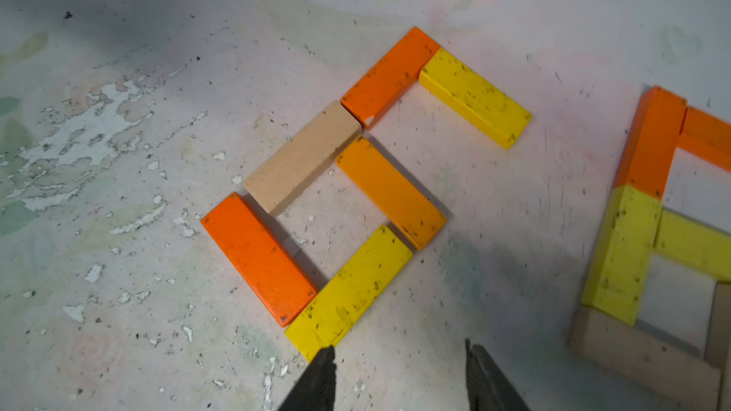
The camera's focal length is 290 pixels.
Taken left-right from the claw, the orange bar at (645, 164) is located 0.189 m right.
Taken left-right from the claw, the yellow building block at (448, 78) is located 0.041 m right.
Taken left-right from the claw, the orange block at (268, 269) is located 0.085 m left.
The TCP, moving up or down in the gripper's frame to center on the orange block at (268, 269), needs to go 0.040 m down.
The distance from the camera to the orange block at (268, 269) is 0.193 m.
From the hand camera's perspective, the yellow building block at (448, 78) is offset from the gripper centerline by 0.062 m up.
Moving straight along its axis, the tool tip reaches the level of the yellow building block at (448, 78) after 0.182 m.
